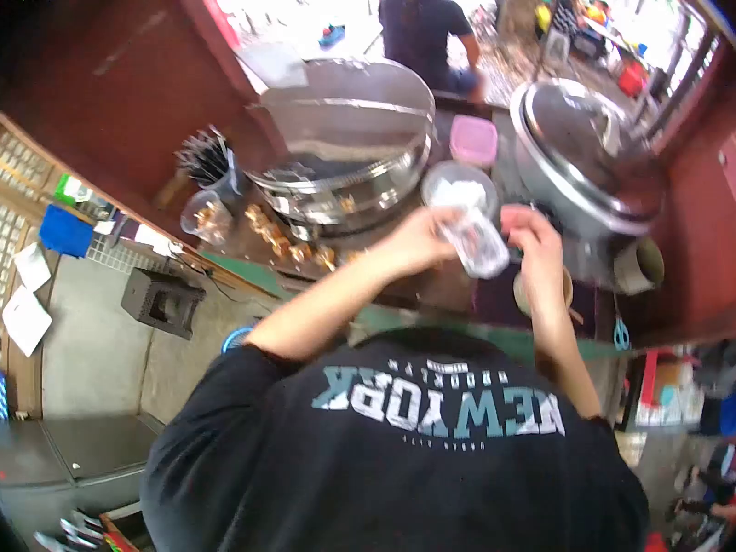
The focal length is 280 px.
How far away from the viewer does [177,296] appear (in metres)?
1.681

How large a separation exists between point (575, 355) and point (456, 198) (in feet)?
1.305

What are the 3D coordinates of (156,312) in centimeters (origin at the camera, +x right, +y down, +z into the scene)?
(-135.4, 21.2, 142.5)

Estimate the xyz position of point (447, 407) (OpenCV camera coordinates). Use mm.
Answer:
(67, 110, 214)

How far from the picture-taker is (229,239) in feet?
2.111

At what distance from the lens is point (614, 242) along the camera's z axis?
19.30 inches

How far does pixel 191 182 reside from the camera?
56.7 cm

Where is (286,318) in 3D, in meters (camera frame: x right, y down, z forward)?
(-0.101, 0.052, 0.338)

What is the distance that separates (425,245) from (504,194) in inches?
14.54

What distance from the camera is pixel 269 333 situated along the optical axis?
0.339 metres

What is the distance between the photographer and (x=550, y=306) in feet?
0.905

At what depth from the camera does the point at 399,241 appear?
1.133 feet

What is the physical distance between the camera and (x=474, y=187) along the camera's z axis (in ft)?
1.782

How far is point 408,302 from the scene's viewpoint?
535 mm

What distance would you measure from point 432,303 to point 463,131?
1.408 ft

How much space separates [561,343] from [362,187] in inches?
17.87
